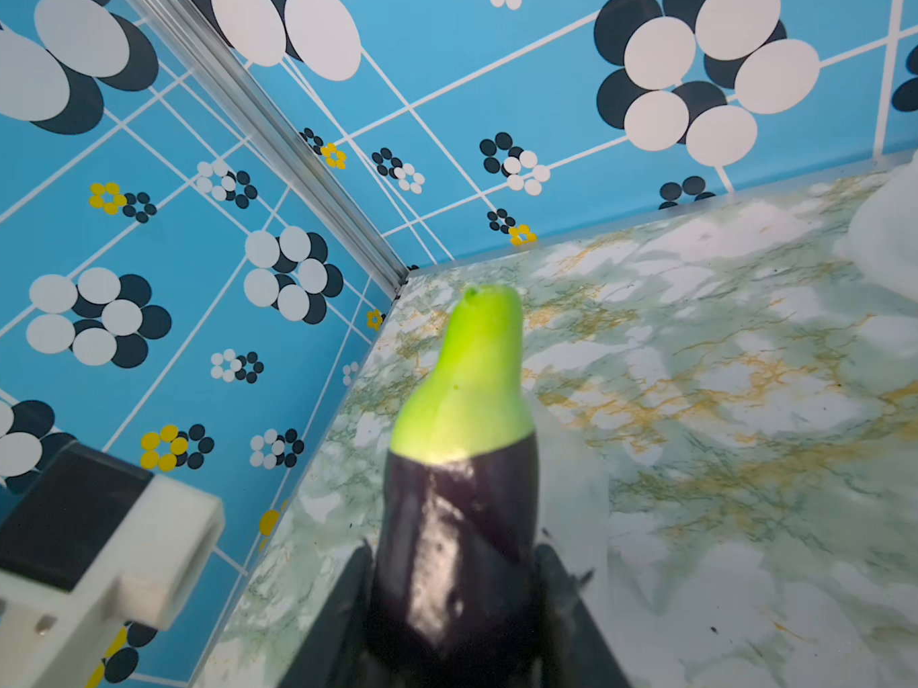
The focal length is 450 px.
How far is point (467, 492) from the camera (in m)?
0.074
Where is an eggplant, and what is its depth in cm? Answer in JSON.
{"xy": [452, 629], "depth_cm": 7.0}
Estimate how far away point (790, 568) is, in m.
0.232
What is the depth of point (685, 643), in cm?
23.8
